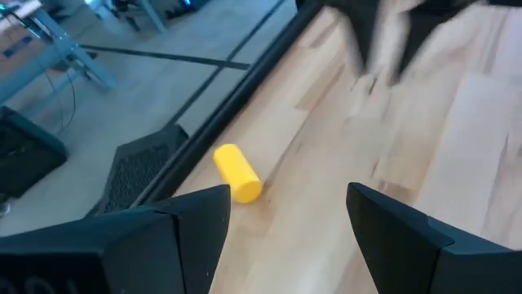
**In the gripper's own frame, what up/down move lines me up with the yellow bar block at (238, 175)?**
It's 5.6 cm down.

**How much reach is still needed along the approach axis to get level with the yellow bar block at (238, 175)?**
13.8 cm.

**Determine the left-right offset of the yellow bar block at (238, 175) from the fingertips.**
Maybe 3.5 cm left.

